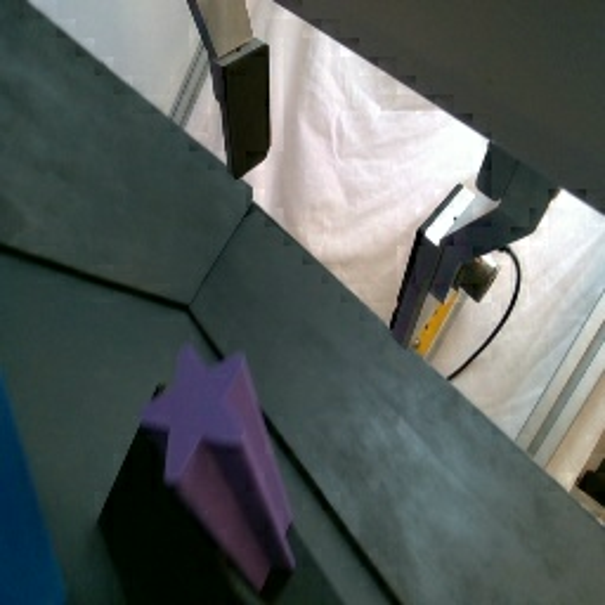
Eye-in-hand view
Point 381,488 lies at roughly 15.2in from the camera.
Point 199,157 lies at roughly 22.9in from the camera.
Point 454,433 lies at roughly 16.6in from the camera.
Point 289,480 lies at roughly 15.1in from the camera.
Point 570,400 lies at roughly 17.4in from the camera.
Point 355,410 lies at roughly 17.3in from the camera.
